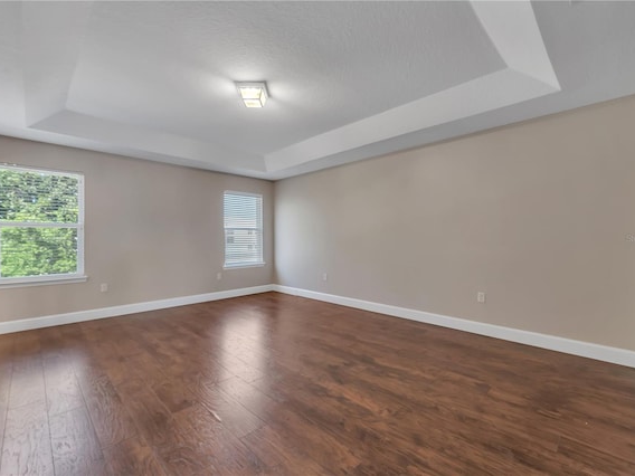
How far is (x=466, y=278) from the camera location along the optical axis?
3734 mm

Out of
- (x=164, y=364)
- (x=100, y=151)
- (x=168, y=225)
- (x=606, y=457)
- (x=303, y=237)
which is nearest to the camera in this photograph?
(x=606, y=457)

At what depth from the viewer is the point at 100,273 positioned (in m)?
4.17

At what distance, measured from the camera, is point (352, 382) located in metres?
2.38

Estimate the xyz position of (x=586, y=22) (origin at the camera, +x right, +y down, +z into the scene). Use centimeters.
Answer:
(166, -133, 186)

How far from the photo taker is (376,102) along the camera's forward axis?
10.9 feet

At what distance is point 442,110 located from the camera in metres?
3.20

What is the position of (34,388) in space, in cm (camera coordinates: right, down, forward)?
(-223, 118, 222)

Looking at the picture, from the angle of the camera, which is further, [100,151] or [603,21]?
[100,151]

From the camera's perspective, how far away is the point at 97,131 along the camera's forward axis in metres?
3.57

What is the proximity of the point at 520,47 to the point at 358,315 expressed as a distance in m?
3.54

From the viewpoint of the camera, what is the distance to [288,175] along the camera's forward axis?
5.92 metres

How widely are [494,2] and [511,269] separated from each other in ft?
8.67

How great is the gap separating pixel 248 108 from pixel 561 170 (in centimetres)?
343

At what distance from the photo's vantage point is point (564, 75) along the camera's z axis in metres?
2.42

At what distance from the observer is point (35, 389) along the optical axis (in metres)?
2.20

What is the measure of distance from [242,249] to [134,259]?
197 centimetres

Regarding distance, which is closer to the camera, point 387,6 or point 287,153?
point 387,6

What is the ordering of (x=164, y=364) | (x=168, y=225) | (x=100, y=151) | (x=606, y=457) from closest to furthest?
(x=606, y=457) < (x=164, y=364) < (x=100, y=151) < (x=168, y=225)

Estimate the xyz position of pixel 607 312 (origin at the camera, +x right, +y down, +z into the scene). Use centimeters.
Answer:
(273, 70, 284)

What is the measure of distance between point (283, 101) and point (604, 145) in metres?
3.19

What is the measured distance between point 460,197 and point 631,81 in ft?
5.57

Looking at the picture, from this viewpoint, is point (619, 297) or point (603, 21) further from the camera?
point (619, 297)
